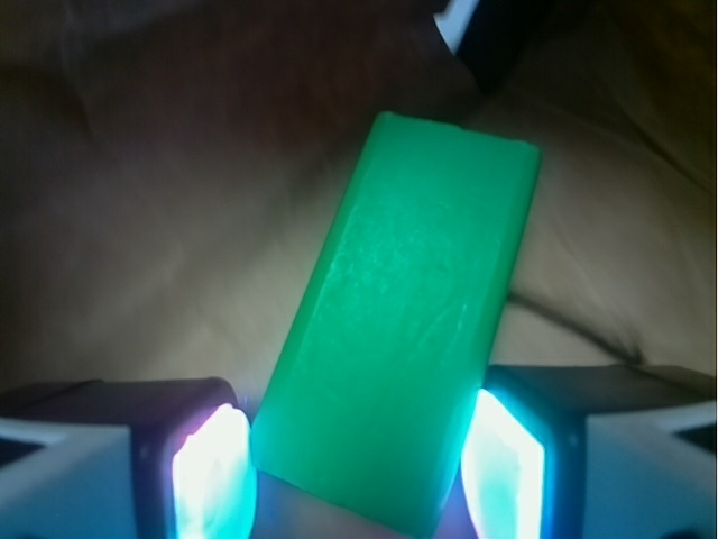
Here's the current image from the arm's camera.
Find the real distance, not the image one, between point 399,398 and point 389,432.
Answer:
0.7 centimetres
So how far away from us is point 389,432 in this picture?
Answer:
7.6 centimetres
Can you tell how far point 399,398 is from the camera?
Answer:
7.8 centimetres
